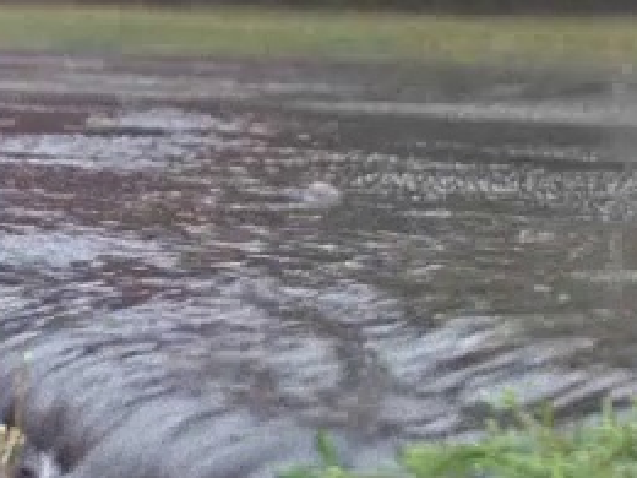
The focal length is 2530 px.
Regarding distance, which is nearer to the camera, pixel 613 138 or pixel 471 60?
pixel 613 138

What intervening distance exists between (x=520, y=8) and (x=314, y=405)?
14.0m

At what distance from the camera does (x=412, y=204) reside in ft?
15.9

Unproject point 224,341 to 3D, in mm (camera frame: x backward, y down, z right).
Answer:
(-2956, 120, -110)

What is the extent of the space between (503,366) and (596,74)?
8.22 metres

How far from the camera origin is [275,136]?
6.66m

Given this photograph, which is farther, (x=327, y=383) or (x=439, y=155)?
(x=439, y=155)

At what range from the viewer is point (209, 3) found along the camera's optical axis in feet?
56.9

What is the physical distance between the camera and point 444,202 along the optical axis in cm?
490

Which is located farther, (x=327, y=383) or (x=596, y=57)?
(x=596, y=57)

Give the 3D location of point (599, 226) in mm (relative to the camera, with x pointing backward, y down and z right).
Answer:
(-4443, -22, 493)

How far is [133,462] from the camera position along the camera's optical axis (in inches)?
93.3

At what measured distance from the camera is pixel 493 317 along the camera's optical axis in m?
3.15

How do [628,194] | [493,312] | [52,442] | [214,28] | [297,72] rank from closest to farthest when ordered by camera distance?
[52,442] → [493,312] → [628,194] → [297,72] → [214,28]

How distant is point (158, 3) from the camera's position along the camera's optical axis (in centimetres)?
1727

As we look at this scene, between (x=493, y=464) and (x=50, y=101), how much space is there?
6097 millimetres

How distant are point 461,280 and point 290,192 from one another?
4.80ft

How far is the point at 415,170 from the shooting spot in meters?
5.70

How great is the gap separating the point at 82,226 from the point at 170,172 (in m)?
1.19

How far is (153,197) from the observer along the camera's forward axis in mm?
4808

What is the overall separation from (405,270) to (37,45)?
362 inches

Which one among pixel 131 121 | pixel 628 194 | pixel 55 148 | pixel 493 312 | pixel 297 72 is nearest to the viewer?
pixel 493 312

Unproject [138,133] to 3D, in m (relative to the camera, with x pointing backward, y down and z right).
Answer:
(-6.64, -0.28, -0.47)
